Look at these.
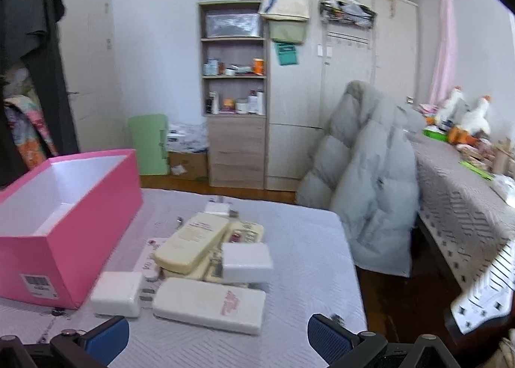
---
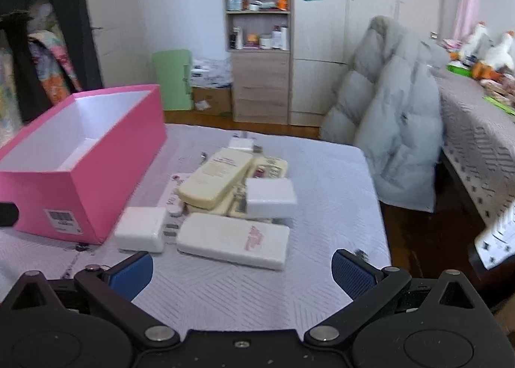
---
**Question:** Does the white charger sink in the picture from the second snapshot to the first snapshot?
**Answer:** Yes

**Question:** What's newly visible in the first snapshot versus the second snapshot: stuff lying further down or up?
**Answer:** Up

